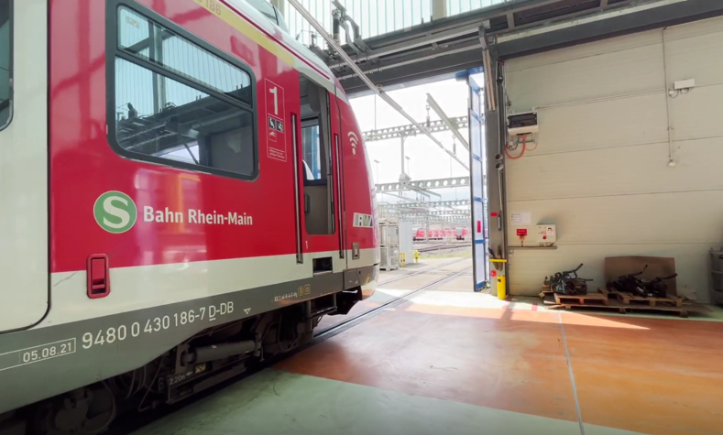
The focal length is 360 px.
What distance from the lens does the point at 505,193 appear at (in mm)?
7602

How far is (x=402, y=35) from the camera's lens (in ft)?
24.0

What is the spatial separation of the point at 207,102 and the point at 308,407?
2295 mm

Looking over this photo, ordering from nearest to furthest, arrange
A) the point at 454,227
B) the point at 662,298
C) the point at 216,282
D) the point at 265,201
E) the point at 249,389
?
the point at 216,282 → the point at 265,201 → the point at 249,389 → the point at 662,298 → the point at 454,227

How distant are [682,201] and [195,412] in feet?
26.6

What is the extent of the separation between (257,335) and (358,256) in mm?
1364

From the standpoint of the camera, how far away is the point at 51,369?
1.45 m

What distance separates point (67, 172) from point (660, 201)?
836cm

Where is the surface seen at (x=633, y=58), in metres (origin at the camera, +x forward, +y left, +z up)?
(6.85, -5.19, 3.04)

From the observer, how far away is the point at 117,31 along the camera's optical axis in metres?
1.79

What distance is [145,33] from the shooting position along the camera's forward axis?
195 centimetres

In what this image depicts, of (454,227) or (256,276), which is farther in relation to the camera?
(454,227)

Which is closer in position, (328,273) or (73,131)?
(73,131)

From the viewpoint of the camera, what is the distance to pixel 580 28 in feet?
22.5

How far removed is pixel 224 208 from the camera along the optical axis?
2.23m

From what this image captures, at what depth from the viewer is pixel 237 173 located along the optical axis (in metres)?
2.39

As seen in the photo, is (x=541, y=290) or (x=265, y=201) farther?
(x=541, y=290)

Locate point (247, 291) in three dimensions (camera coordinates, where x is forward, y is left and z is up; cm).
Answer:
(239, 75, -49)

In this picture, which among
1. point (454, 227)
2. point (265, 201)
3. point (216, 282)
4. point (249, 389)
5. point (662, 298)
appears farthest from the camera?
point (454, 227)

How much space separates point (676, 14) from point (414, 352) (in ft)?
24.3

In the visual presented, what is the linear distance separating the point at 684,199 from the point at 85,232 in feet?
27.9

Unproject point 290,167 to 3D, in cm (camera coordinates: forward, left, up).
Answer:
(284, 56, 40)

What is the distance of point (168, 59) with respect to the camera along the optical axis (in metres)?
2.04
